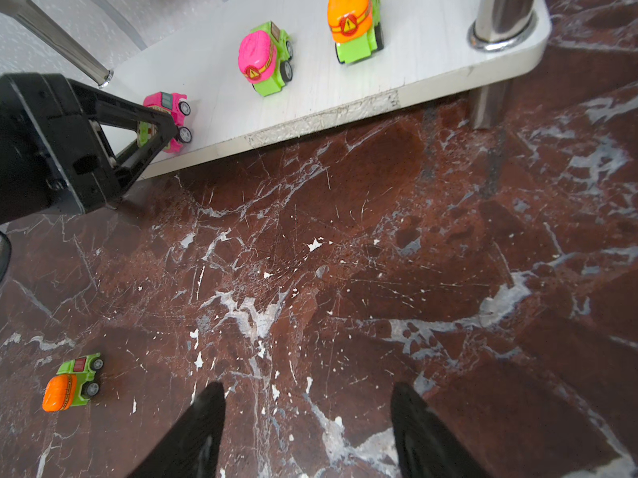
far object the spot at 327,210 vs the spot at 595,359 - The spot at 327,210
closer to camera (the spot at 506,266 vs the spot at 119,325) - The spot at 506,266
the spot at 142,26 camera range - 48 cm
range to the spot at 91,272 - 35 cm
the spot at 273,86 depth - 20 cm
distance the spot at 119,325 to the spot at 91,272 - 11 cm
